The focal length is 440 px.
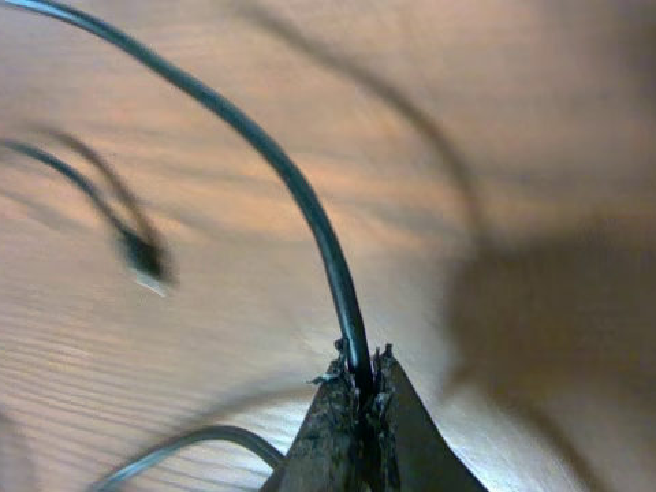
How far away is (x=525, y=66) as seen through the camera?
0.144 metres

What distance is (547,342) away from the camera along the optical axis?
0.128 metres

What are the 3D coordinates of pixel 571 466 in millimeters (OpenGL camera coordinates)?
(69, -62, -120)

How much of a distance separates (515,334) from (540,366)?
0.011 m

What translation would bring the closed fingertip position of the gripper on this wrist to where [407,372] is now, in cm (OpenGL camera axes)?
(2.1, -0.6, -4.7)

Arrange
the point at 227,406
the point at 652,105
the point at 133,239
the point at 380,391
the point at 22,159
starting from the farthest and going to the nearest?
the point at 22,159, the point at 133,239, the point at 227,406, the point at 652,105, the point at 380,391

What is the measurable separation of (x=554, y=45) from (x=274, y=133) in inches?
4.12

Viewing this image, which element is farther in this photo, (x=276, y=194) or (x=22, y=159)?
(x=22, y=159)

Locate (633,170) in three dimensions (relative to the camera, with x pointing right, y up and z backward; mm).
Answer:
(92, 23, -127)

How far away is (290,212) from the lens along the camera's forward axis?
0.168m

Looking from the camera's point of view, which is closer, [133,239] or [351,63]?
[351,63]

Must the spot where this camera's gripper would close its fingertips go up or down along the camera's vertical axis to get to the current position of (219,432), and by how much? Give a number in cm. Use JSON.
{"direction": "down", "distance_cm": 3.3}

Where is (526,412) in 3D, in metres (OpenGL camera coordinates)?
(0.059, -0.049, -0.127)

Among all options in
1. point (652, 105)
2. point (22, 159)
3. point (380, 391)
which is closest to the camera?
point (380, 391)

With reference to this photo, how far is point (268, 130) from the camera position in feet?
0.584

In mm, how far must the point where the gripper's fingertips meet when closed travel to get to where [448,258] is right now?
67

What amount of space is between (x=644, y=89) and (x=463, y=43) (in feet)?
0.195

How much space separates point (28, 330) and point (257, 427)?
125 millimetres

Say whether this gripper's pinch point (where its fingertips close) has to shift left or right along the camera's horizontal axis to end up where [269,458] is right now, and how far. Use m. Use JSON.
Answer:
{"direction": "left", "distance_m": 0.025}

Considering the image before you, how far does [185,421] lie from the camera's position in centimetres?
16.9

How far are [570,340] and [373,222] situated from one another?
72 mm

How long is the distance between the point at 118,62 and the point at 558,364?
228 mm

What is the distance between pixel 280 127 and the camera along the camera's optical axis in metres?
0.176

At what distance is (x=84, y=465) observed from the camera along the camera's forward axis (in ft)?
0.601

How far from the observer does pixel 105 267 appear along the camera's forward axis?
197mm

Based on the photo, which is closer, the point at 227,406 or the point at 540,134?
the point at 540,134

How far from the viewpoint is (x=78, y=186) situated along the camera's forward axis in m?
0.212
